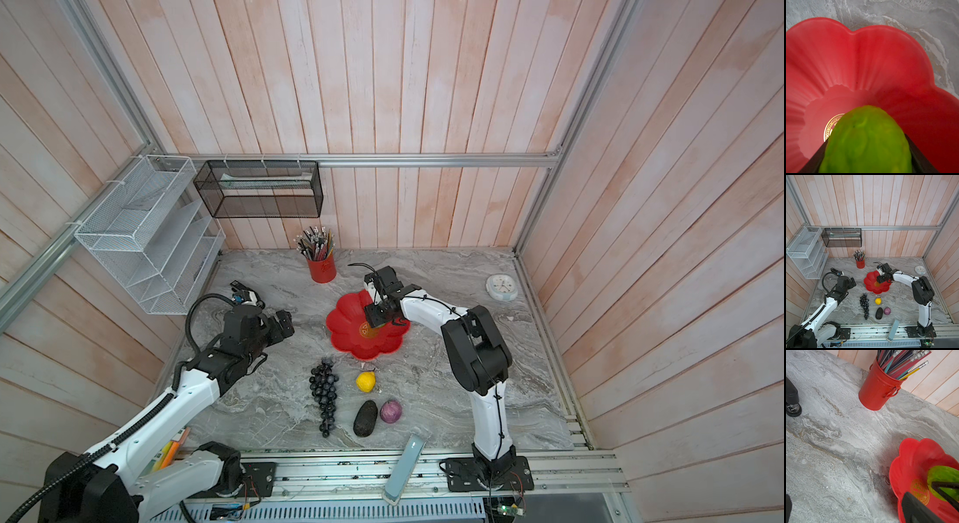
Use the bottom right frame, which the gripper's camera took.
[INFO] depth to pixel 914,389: 550 mm
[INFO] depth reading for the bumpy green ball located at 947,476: 299 mm
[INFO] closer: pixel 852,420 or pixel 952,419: pixel 852,420
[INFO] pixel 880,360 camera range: 266 mm
